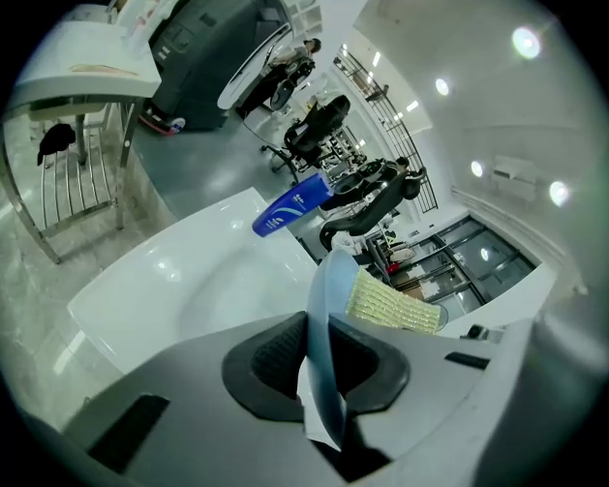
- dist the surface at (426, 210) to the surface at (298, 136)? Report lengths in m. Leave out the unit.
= 6.09
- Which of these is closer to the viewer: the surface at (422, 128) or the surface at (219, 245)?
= surface at (219, 245)
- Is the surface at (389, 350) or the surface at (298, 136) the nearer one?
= surface at (389, 350)
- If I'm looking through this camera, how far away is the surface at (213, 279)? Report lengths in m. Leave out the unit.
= 0.20
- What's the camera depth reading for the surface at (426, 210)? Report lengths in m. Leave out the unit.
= 4.82
